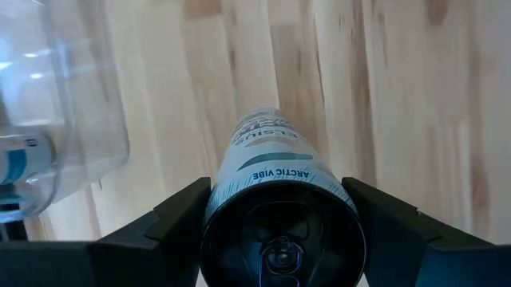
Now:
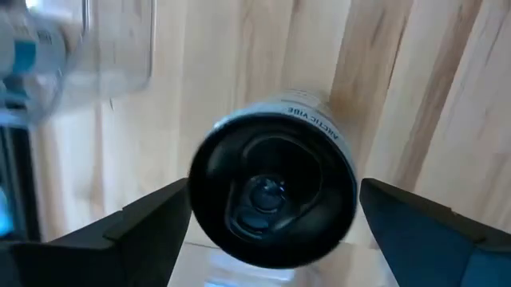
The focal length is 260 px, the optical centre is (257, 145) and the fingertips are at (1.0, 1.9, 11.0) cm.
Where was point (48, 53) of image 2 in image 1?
[36, 155]
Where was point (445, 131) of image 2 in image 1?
[380, 123]
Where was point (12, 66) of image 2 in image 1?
[7, 175]
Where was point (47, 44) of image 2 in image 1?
[34, 148]
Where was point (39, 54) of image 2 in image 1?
[29, 159]
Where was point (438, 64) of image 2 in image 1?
[353, 77]
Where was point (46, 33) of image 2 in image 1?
[32, 139]
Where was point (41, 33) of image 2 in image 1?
[28, 141]
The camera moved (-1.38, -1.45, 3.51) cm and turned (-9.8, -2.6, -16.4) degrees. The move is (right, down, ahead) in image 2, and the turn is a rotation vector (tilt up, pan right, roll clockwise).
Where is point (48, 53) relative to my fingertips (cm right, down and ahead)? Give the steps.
In image 1: (36, 155)
Lens distortion: small
Without the rotation = (36, 155) rotated by (9.8, 2.6, 16.4) degrees = (62, 50)
Disparity in x = 62 - 48 = 14 px
Pixels from centre = 62 - 257 = -195 px
Depth = (focal length * move right - pixels from centre * move ahead) / disparity = (260 * (-1.38) - (-195) * 3.51) / 14 = (-358.8 - (-684.45)) / 14 = 325.65 / 14 = 23.3 cm
Right of the camera: about -19.1 cm
Down from the camera: about -8.4 cm
Offset = (right, down, depth) - fingertips = (-19.1, -8.4, 23.3) - (1.0, 1.9, 11.0) = (-20.1, -10.3, 12.3) cm
Is that point where the fingertips would close? no
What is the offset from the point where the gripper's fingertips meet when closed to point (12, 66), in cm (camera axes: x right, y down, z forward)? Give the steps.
In image 1: (7, 175)
Lens distortion: small
Without the rotation = (7, 175) rotated by (9.8, 2.6, 16.4) degrees = (32, 62)
Disparity in x = 32 - 12 = 20 px
Pixels from centre = 32 - 257 = -225 px
Depth = (focal length * move right - pixels from centre * move ahead) / disparity = (260 * (-1.38) - (-225) * 3.51) / 20 = (-358.8 - (-789.75)) / 20 = 430.95 / 20 = 21.5 cm
Right of the camera: about -20.6 cm
Down from the camera: about -6.7 cm
Offset = (right, down, depth) - fingertips = (-20.6, -6.7, 21.5) - (1.0, 1.9, 11.0) = (-21.6, -8.6, 10.5) cm
Is that point where the fingertips would close? no
